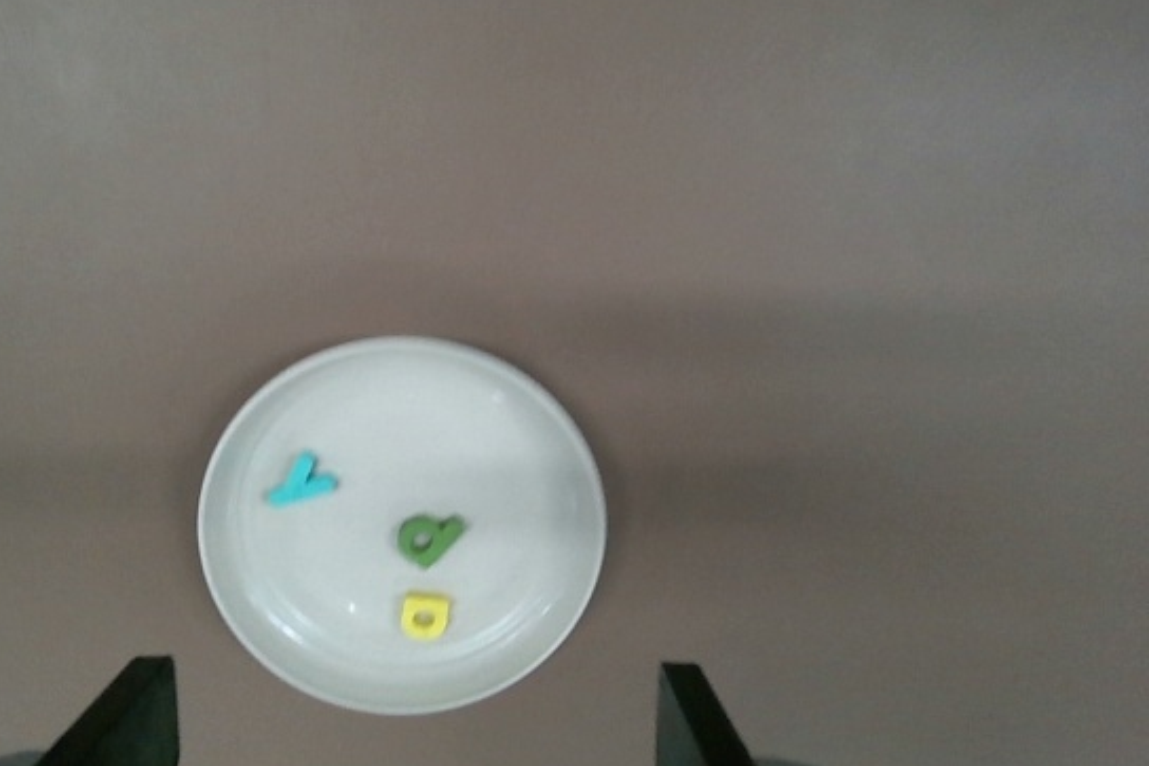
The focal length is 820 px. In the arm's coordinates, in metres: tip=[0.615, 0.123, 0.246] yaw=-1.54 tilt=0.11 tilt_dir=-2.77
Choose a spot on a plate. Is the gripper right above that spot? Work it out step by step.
Plate: pixel (495, 423)
Spot straight below the gripper: (432, 396)
Offset right in the image ≈ 0.031 m
Offset up in the image ≈ -0.015 m
Image right, in the arm's axes = (cos(yaw), sin(yaw)) = (cos(-1.54), sin(-1.54)) = (0.031, -1.000)
Image up, in the arm's axes = (-sin(yaw), cos(yaw)) = (1.000, 0.031)
Move = offset right × image right + offset up × image up = 0.031 × (0.031, -1.000) + (-0.015) × (1.000, 0.031) = (-0.014, -0.031) m
Target = tip + move = (0.615, 0.123) + (-0.014, -0.031) = (0.601, 0.092) m
Length of the move = √((-0.014)² + (-0.031)²) = 0.034 m
Lined up (within 0.02 m)? 0.034 ≥ 0.02, so no
